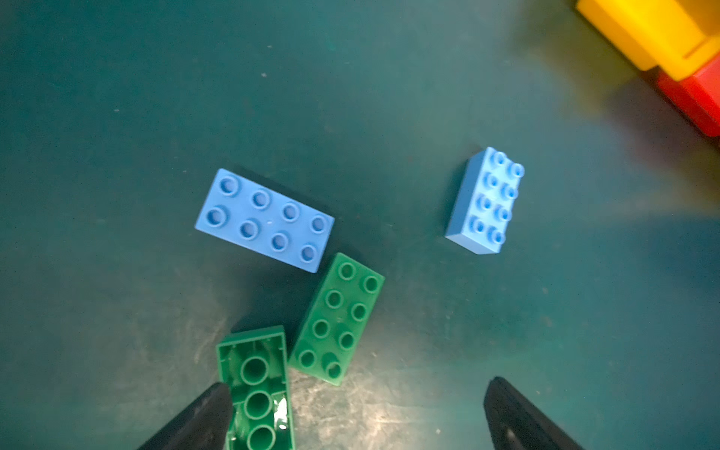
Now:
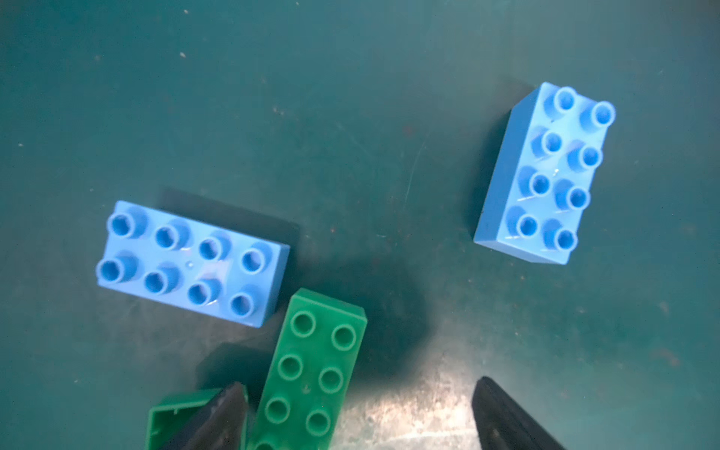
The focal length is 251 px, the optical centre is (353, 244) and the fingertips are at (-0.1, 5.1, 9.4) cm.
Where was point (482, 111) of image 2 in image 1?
[452, 156]
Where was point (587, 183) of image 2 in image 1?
[509, 206]
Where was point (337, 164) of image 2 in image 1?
[364, 173]
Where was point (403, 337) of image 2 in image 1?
[399, 295]
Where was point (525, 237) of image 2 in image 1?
[478, 232]
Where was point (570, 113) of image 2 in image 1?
[502, 166]
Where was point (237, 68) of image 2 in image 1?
[301, 93]
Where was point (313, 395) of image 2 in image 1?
[345, 322]
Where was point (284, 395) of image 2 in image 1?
[327, 318]
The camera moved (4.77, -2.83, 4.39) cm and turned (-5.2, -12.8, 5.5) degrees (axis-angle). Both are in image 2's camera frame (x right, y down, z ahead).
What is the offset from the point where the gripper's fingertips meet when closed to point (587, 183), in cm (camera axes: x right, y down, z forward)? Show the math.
In image 1: (509, 206)
Lens distortion: small
Without the rotation = (509, 206) rotated by (5.2, 12.8, -5.5) degrees = (599, 151)
Disparity in y = 151 - 183 = -32 px
Pixels from centre = 151 - 244 = -93 px
Depth = (focal length * move down - pixels from centre * move ahead) / disparity = (251 * (-2.83) - (-93) * 4.39) / (-32) = (-710.33 - (-408.27)) / (-32) = -302.06 / (-32) = 9.4 cm
Right of the camera = (x - centre x) * depth / focal length = (587 - 353) * 9.4 / 251 = 8.8 cm
Down from the camera = (y - centre y) * depth / focal length = (183 - 244) * 9.4 / 251 = -2.3 cm
From the fingertips = (right, down, depth) - fingertips = (8.8, -2.3, 9.4) - (-0.1, 5.1, 9.4) = (8.9, -7.4, 0.0) cm
Is that point where the fingertips would close? no
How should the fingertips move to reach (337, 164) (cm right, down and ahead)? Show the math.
In image 1: (364, 173)
Lens distortion: small
Without the rotation = (364, 173) rotated by (5.2, 12.8, -5.5) degrees = (414, 141)
Disparity in x = 414 - 337 = 77 px
Pixels from centre = 414 - 353 = 61 px
Depth = (focal length * move right - pixels from centre * move ahead) / disparity = (251 * 4.77 - 61 * 4.39) / 77 = (1197.27 - 267.79) / 77 = 929.48 / 77 = 12.1 cm
Right of the camera ~ -0.8 cm
Down from the camera ~ -3.6 cm
From the fingertips = (right, down, depth) - fingertips = (-0.8, -3.6, 12.1) - (-0.1, 5.1, 9.4) = (-0.7, -8.7, 2.7) cm
Is that point where the fingertips would close? no
